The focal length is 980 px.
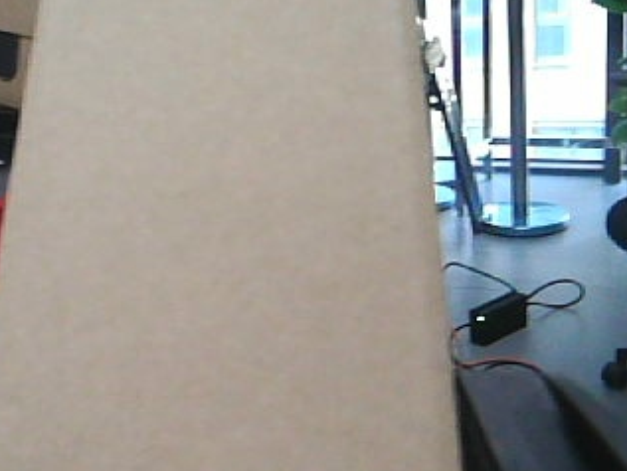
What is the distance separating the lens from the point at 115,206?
0.091m

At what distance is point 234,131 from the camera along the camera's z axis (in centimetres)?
9.3

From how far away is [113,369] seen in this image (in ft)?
0.283

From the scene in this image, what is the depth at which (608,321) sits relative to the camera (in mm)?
3100

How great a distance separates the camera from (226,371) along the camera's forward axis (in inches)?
3.41

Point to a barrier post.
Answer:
[517,88]

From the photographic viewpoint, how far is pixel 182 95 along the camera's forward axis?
94 mm

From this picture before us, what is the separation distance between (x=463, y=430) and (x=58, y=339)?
3.9 centimetres

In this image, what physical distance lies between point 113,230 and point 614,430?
50mm

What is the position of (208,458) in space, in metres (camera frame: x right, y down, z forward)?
(-0.009, 0.019, 0.084)

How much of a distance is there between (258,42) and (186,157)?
0.014 meters

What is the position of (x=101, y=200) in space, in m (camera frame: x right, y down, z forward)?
(-0.020, -0.003, 0.091)

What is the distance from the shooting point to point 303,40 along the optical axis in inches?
3.78

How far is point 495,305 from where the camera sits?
3026mm
